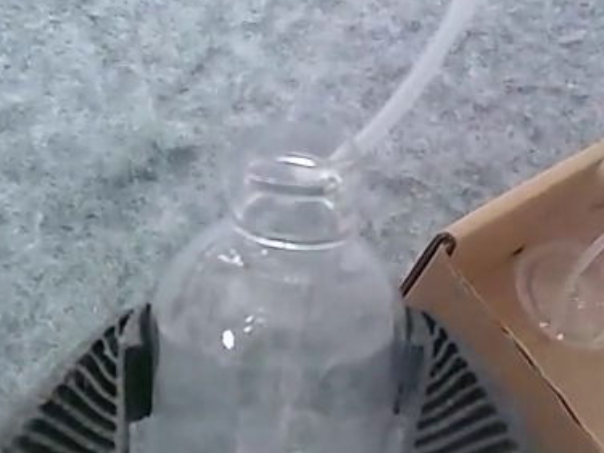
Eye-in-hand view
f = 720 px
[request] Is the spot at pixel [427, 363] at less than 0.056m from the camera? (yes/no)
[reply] No
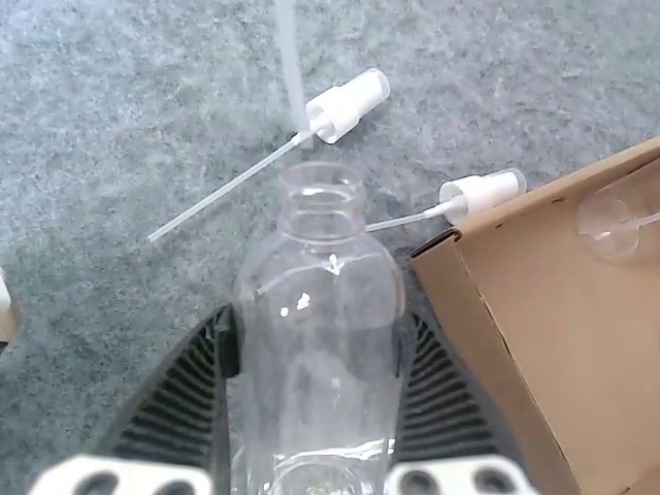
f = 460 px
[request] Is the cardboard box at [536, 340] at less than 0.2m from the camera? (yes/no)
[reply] No
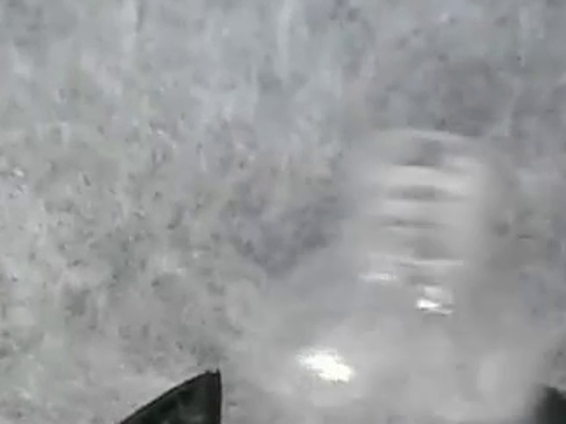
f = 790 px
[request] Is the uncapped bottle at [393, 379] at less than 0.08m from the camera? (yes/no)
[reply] No
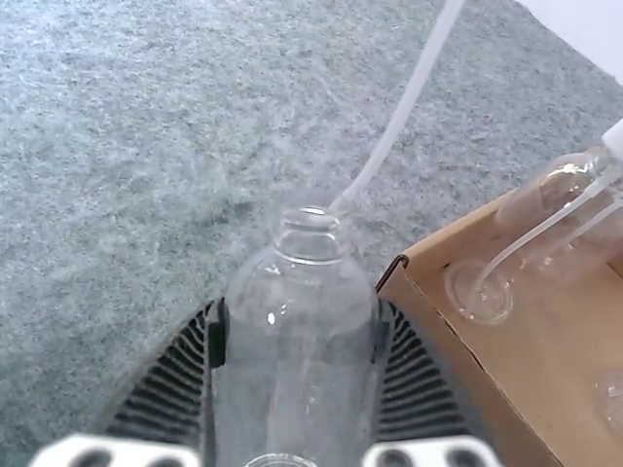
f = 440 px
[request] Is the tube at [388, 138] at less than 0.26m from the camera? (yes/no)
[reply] No
